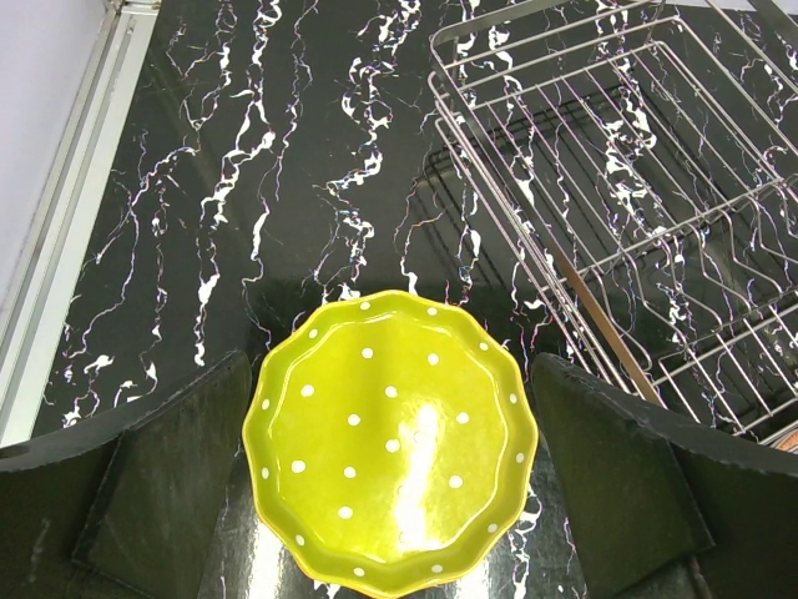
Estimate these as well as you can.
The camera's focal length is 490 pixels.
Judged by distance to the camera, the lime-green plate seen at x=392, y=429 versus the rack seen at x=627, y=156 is closer.
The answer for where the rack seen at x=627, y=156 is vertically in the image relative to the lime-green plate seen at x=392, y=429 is up.
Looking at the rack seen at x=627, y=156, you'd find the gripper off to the left in this shot.
